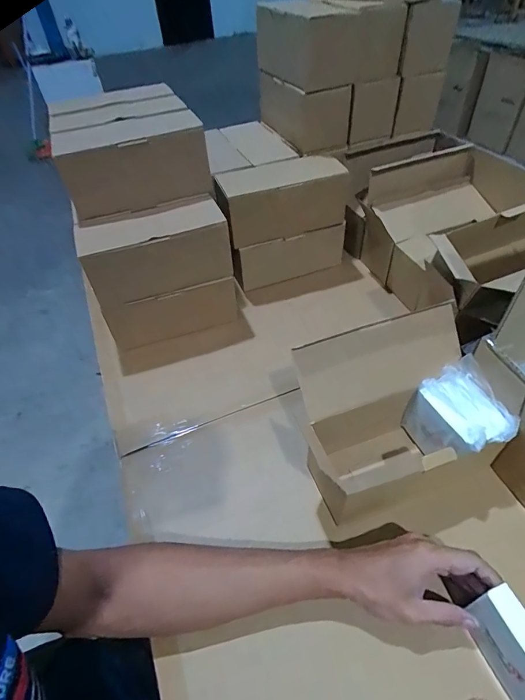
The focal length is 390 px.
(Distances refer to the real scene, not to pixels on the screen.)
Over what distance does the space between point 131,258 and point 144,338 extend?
0.156m

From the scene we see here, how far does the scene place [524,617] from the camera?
328 mm

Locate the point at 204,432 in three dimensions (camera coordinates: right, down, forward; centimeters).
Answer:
(-8.4, 11.9, 56.3)

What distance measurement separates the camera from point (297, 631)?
1.294 feet

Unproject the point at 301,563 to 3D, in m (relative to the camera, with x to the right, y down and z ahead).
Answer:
(0.039, 0.212, 0.386)

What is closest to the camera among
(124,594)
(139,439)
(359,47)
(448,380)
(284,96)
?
(124,594)

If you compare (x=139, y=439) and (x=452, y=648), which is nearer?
(x=452, y=648)

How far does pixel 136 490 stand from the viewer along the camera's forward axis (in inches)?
20.12

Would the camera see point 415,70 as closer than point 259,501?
No

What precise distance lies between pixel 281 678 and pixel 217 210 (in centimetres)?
56.4

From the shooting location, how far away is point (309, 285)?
2.687 ft

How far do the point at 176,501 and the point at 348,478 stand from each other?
0.729 ft

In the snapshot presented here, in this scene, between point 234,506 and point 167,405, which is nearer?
point 234,506

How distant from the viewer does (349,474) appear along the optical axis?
19.66 inches

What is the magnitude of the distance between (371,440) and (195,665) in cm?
32.3

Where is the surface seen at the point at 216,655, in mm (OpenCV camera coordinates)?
(-45, 302, 386)

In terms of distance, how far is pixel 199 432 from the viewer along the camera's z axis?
0.562 metres

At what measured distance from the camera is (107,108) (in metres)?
0.645

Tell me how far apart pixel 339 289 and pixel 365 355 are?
1.029ft

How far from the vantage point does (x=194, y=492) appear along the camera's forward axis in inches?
20.20

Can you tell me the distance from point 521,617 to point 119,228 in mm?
624

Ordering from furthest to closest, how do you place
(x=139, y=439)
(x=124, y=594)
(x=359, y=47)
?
1. (x=359, y=47)
2. (x=139, y=439)
3. (x=124, y=594)

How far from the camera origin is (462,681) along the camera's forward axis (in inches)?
14.37
